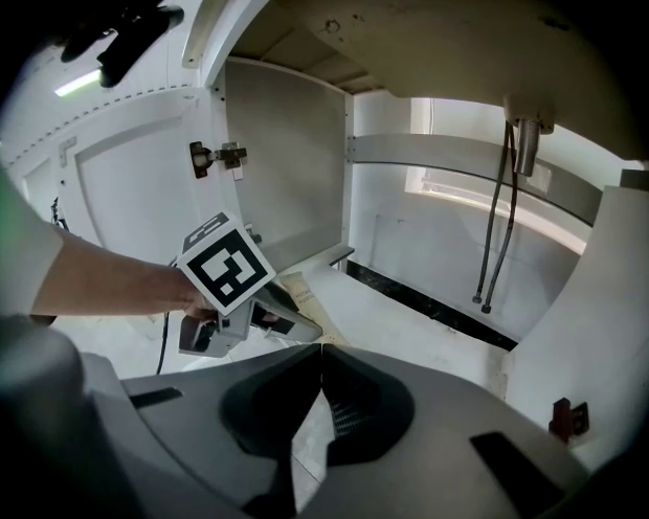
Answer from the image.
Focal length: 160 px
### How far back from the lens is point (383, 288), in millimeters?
644

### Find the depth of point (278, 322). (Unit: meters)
0.17

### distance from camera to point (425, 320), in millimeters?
285

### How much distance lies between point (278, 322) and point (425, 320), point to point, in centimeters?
29

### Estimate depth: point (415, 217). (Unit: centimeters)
45

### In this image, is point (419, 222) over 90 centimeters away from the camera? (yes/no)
No.

